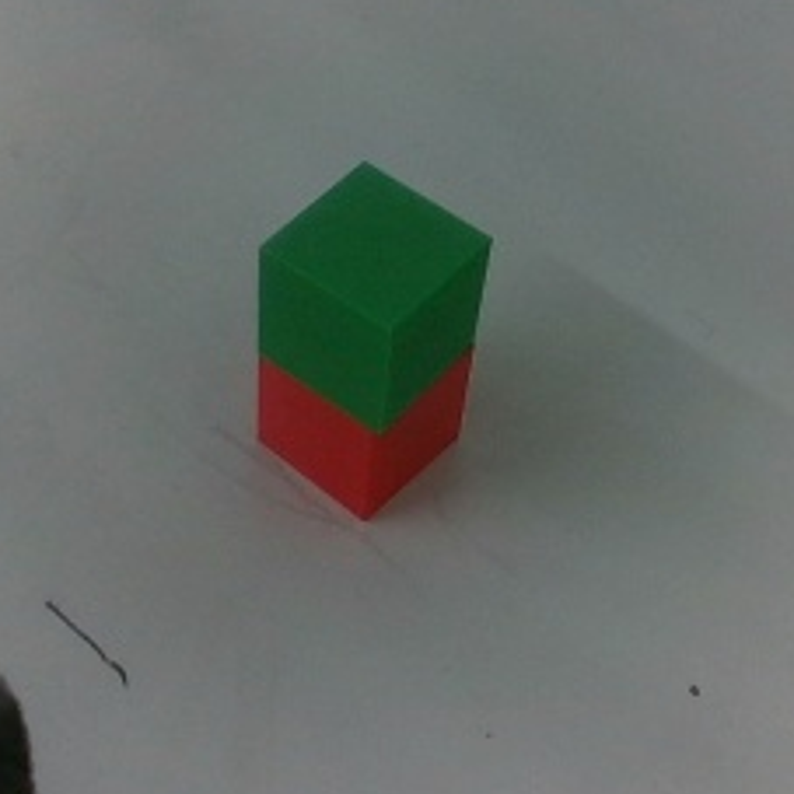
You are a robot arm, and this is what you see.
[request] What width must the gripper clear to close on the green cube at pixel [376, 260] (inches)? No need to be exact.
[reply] 3 inches
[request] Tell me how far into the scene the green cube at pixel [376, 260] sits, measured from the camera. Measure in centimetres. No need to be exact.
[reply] 47 centimetres
